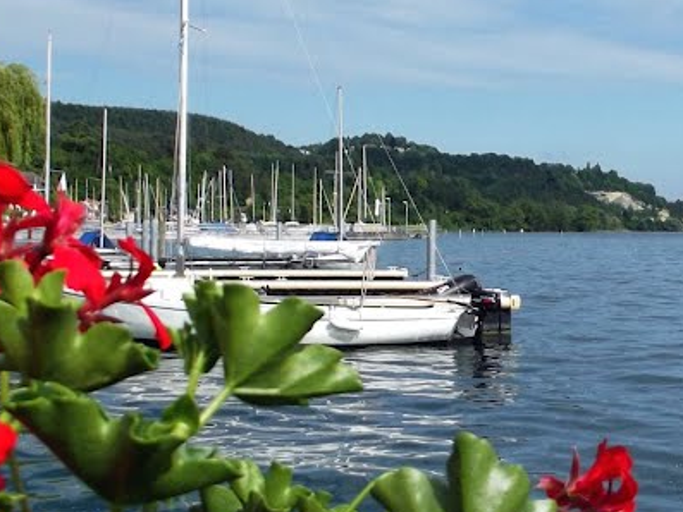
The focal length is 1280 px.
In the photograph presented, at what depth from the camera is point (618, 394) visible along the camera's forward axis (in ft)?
39.1

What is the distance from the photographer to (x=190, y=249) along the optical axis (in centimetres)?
3220

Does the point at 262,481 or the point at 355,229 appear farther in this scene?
the point at 355,229

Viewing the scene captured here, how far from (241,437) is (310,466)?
139cm

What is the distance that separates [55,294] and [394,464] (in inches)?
294

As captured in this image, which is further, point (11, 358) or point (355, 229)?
point (355, 229)

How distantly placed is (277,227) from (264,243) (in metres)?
13.3

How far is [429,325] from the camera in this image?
1666 centimetres

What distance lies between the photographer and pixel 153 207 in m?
70.4

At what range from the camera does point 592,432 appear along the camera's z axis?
32.0 ft

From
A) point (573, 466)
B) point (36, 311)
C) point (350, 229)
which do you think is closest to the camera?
point (36, 311)

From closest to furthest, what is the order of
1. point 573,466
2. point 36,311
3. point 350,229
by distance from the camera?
point 36,311
point 573,466
point 350,229

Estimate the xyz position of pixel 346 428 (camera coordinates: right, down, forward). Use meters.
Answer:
(0.05, 1.37, 10.20)

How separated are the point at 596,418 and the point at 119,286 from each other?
959 cm

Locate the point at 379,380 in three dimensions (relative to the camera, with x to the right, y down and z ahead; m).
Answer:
(0.41, 1.33, 13.68)

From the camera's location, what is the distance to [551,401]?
1190cm

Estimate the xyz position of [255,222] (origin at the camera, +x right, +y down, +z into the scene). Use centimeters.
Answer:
(-394, -157, 6155)

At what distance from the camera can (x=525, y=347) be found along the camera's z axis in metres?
17.4

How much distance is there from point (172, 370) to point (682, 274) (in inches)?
1429

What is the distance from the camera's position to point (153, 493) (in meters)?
1.04

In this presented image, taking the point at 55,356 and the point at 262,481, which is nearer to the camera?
the point at 55,356

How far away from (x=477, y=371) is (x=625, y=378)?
1.93 meters

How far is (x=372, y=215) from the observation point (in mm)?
77430
